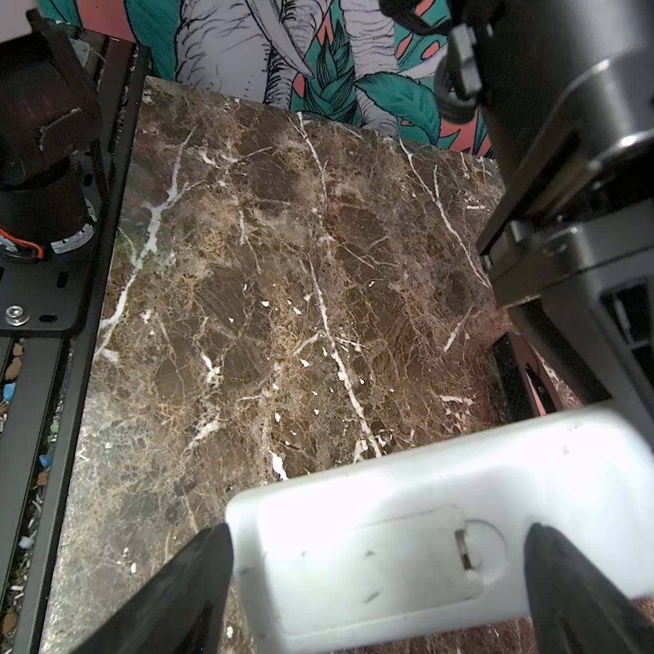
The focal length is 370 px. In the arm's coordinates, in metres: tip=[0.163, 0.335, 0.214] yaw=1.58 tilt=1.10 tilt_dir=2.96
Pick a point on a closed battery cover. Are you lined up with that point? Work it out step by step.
Closed battery cover: pixel (415, 559)
Spot straight below the gripper: (358, 553)
Offset right in the image ≈ 0.015 m
Offset up in the image ≈ -0.001 m
Image right, in the arm's axes = (cos(yaw), sin(yaw)) = (cos(1.58), sin(1.58)) = (-0.009, 1.000)
Image up, in the arm's axes = (-sin(yaw), cos(yaw)) = (-1.000, -0.009)
Move = offset right × image right + offset up × image up = 0.015 × (-0.009, 1.000) + (-0.001) × (-1.000, -0.009) = (0.001, 0.015) m
Goal = tip + move = (0.163, 0.335) + (0.001, 0.015) = (0.164, 0.350) m
Length of the move = √(0.001² + 0.015²) = 0.015 m
Lined up (within 0.02 m)? 0.015 < 0.02, so yes
